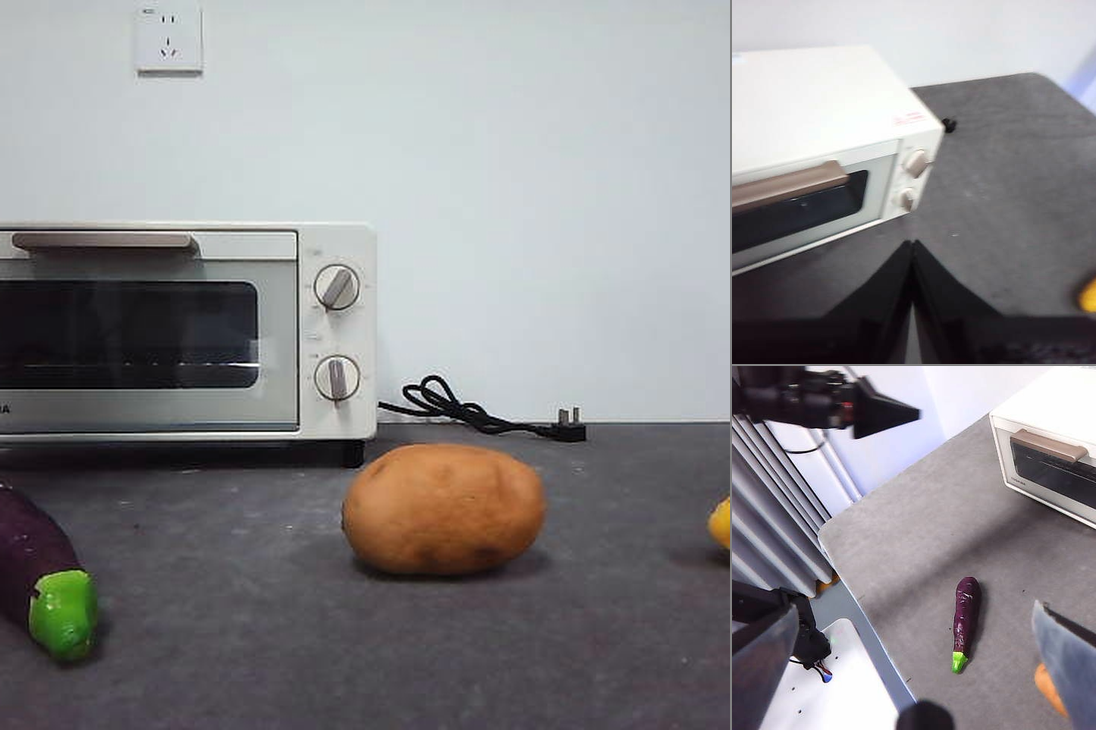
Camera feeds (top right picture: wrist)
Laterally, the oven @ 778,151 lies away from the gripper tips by 0.131 m to the left.
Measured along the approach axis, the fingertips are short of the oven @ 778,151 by 0.220 m.
